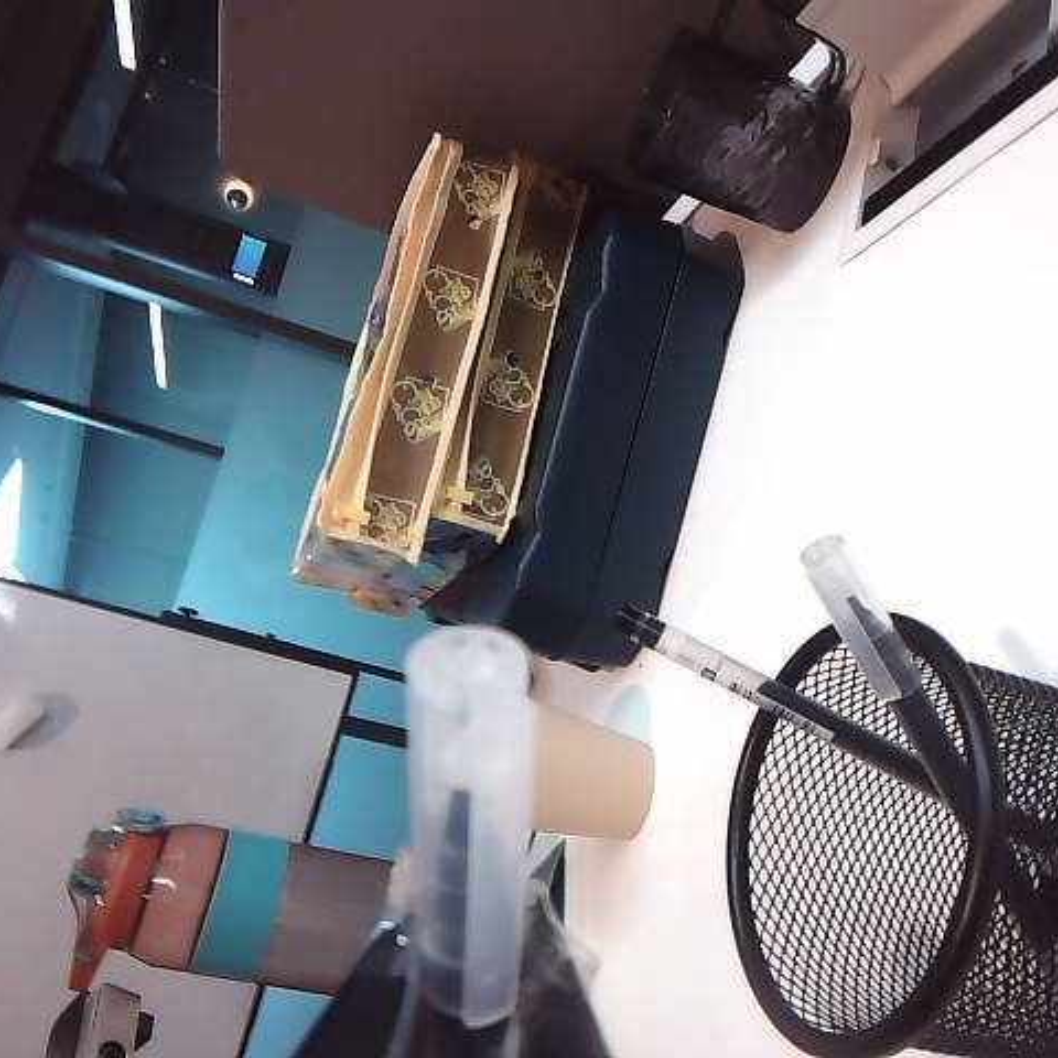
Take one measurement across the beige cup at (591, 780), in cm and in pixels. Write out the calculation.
Actual span ≈ 5.7 cm
Opposite edges: (588, 836), (596, 724)
Apparent span = √((596 - 588)² + (836 - 724)²) = 112 px
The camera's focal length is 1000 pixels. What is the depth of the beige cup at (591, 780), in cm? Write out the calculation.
Depth = focal length × actual span / apparent span = 1000 × 5.7 / 112 = 50.9 cm
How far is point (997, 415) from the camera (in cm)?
35.5
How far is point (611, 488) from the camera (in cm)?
57.9
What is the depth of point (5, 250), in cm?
355.6
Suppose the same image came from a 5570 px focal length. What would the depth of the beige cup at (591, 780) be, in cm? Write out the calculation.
Depth = focal length × actual span / apparent span = 5570 × 5.7 / 112 = 283.5 cm
